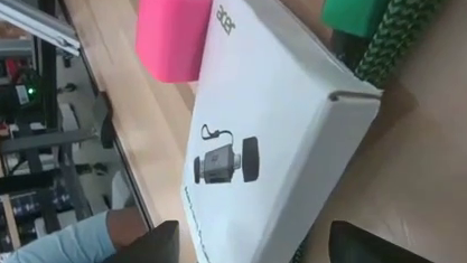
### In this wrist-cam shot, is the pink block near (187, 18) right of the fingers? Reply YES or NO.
NO

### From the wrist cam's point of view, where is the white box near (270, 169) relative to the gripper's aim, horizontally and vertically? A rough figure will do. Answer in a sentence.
The move is 0cm right and 2cm up.

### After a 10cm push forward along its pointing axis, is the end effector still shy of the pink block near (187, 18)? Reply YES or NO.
NO

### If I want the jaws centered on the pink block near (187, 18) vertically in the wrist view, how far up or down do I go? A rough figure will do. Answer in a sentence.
Offset is 6cm up.

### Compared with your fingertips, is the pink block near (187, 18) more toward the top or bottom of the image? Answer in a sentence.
The pink block near (187, 18) is closer to the top edge than the fingertips.

